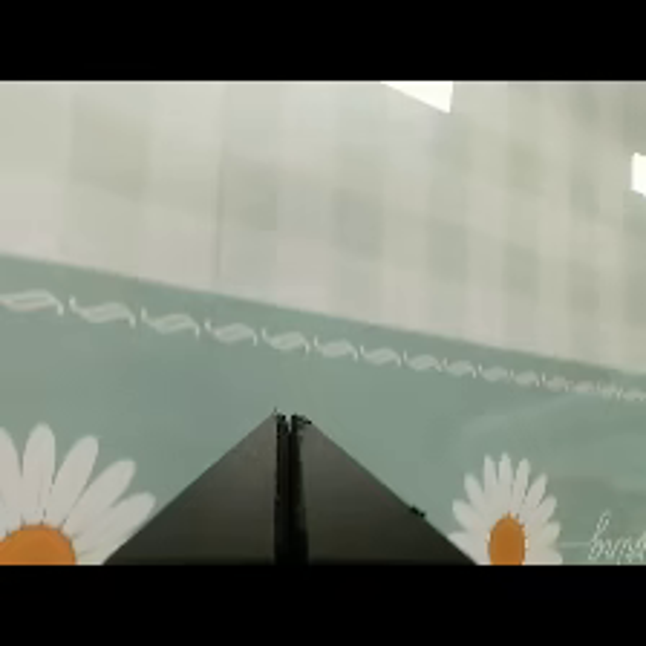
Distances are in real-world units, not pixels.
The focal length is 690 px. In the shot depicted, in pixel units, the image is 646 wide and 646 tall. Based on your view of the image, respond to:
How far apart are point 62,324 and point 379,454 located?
198mm

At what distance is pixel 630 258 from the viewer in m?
0.584

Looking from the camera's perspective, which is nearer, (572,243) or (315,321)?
(315,321)

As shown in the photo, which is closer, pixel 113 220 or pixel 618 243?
pixel 113 220

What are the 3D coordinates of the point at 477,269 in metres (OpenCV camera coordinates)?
(0.121, -0.044, 0.475)

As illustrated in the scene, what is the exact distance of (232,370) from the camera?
14.15 inches

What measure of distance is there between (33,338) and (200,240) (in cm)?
9.7

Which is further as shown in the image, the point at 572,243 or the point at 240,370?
the point at 572,243

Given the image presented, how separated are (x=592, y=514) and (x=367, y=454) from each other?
0.225m

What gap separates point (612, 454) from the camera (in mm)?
545

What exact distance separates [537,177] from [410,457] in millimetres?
242

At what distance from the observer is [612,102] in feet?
1.936

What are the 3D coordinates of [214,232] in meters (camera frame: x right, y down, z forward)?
(-0.045, -0.053, 0.360)

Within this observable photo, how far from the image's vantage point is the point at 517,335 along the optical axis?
49.3cm

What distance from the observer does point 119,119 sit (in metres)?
0.335

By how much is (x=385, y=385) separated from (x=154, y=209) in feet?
0.564

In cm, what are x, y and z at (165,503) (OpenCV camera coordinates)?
(-6.5, 8.1, 33.1)

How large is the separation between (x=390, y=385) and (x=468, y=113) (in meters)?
0.204

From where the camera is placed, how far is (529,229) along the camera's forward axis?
509mm

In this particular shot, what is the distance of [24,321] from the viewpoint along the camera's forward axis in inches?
11.89

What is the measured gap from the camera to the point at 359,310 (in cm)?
41.2
